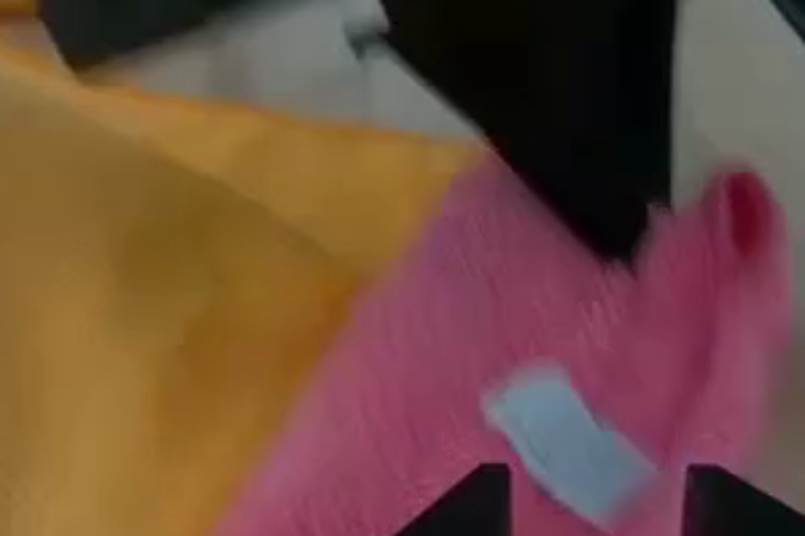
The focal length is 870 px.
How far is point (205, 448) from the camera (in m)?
0.158
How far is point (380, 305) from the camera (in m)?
0.187
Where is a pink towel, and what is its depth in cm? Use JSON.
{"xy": [502, 300], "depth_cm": 19.3}
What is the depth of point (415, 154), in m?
0.243
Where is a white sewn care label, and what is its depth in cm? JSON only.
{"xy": [585, 461], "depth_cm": 17.6}
